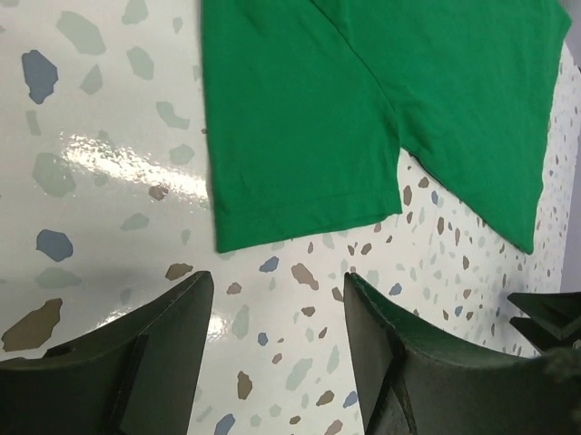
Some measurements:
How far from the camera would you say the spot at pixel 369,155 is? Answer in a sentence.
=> The spot at pixel 369,155 has a depth from the camera of 0.286 meters.
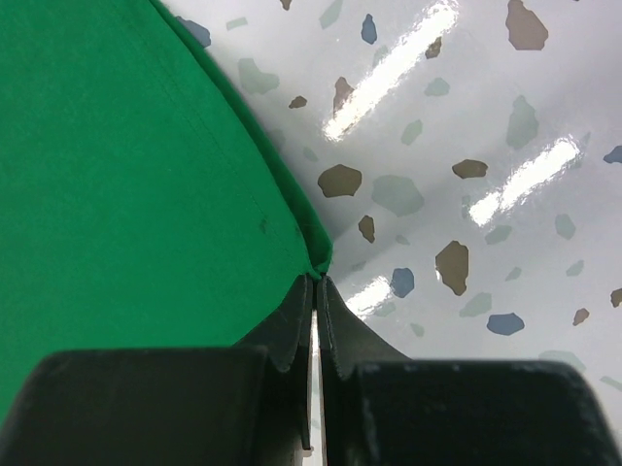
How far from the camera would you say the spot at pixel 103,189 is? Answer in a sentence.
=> The spot at pixel 103,189 has a depth from the camera of 0.216 meters.
